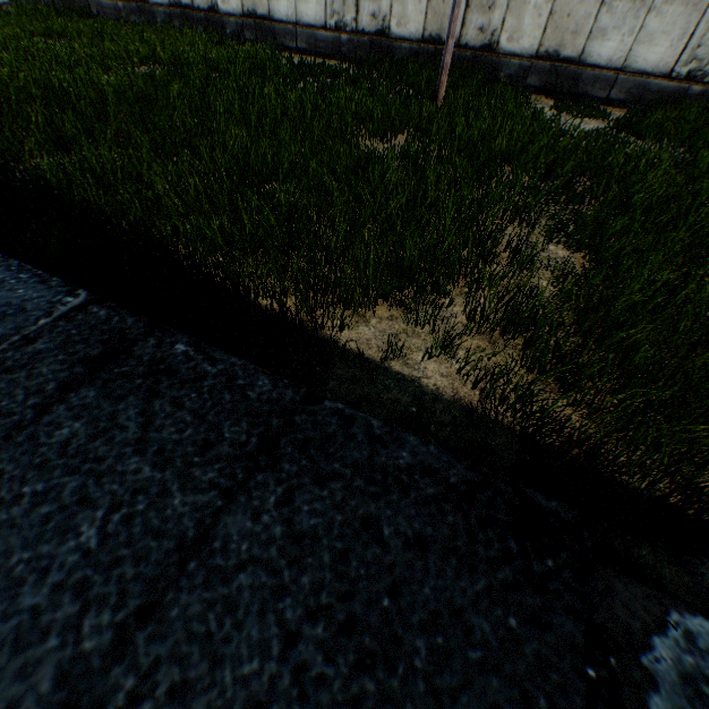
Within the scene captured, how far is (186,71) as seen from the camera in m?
9.98

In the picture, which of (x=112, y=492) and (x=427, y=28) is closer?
(x=112, y=492)

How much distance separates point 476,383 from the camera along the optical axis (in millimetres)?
3392

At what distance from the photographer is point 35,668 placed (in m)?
1.51

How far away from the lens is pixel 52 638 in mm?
1574

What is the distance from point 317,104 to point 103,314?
7.78m

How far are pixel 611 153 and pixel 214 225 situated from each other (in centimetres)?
737

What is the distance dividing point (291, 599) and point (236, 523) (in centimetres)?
47

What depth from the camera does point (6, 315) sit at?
2.84 meters

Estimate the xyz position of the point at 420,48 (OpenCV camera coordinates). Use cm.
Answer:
(225, -1036, 1215)

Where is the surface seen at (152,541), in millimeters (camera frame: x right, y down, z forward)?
(-1025, 950, 1844)

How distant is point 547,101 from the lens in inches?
442

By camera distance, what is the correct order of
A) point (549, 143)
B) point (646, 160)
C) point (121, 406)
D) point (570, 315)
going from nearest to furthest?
point (121, 406), point (570, 315), point (646, 160), point (549, 143)

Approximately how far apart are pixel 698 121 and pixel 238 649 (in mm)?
14071

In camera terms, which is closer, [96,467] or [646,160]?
[96,467]

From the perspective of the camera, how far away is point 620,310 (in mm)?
3768

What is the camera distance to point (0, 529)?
1.84 m

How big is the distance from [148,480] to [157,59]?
14540 mm

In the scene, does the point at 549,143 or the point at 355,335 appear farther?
the point at 549,143

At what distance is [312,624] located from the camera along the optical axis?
166 centimetres

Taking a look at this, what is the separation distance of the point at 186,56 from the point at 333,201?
33.1 feet

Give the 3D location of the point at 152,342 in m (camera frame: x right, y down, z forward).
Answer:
(-1.53, -0.09, 2.74)

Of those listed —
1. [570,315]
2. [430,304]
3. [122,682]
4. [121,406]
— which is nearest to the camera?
[122,682]
